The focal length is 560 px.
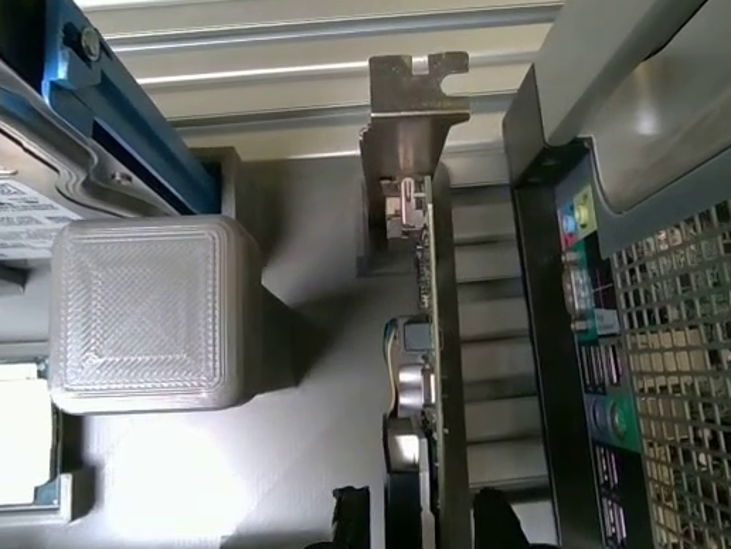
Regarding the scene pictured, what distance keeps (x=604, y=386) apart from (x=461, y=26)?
0.165 metres

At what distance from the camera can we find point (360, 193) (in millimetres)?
232

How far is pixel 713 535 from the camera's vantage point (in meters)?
0.130

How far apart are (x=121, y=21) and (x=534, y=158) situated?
19.0cm

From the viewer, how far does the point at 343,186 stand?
0.233 m

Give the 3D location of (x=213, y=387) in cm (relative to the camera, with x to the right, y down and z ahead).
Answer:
(-2.2, 1.6, 8.0)

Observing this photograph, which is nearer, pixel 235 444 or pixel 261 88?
pixel 235 444

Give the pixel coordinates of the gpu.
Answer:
[425,375]

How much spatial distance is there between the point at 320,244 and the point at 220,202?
1.88 inches

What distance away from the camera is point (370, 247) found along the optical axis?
22.0cm

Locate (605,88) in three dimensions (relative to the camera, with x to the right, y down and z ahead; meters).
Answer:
(0.064, -0.049, 0.148)

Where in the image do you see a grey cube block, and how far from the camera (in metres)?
(145, 309), 0.081 metres

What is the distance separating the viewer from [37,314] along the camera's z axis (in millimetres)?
219

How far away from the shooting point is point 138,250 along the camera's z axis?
0.082 metres

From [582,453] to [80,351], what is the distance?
0.578ft

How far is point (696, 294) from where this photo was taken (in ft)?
0.426

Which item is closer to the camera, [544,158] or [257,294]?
[257,294]

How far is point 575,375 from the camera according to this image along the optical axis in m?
0.202

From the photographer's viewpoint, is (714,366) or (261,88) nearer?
(714,366)
